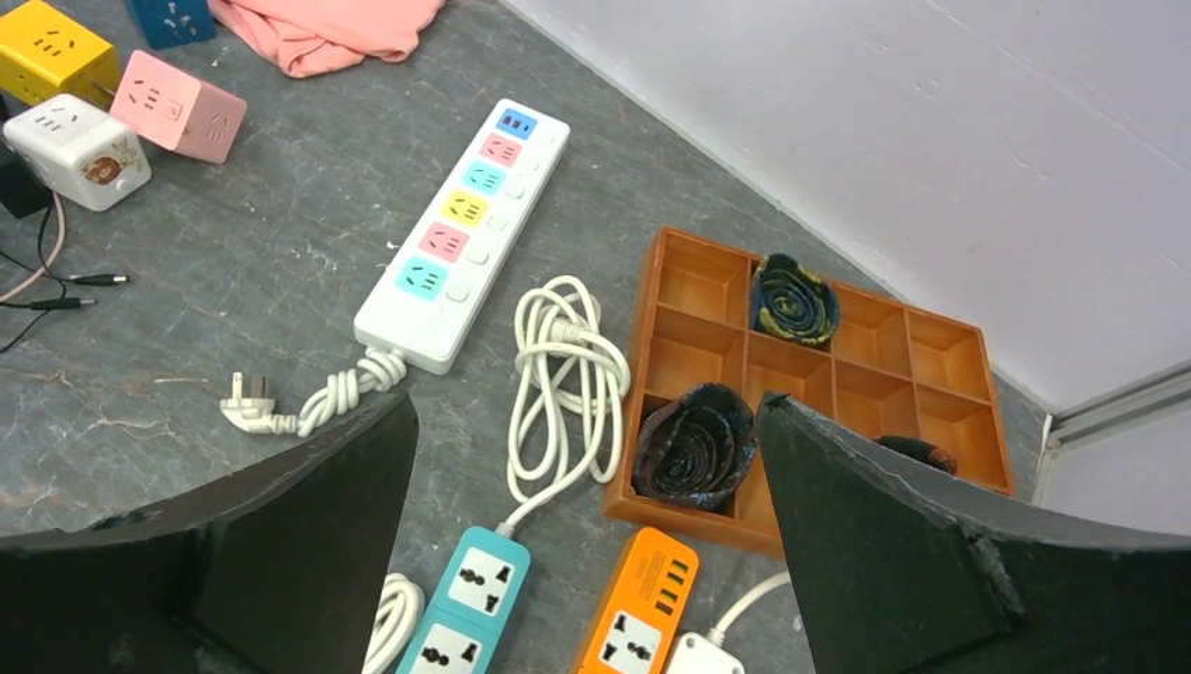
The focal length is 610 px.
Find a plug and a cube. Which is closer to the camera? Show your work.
Plug: pixel (246, 410), depth ≈ 40.6 cm
Cube: pixel (180, 111), depth ≈ 46.4 cm
Depths: 40.6 < 46.4
Answer: plug
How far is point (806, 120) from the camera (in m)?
0.632
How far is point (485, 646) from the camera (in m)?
0.370
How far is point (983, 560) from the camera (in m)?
0.065
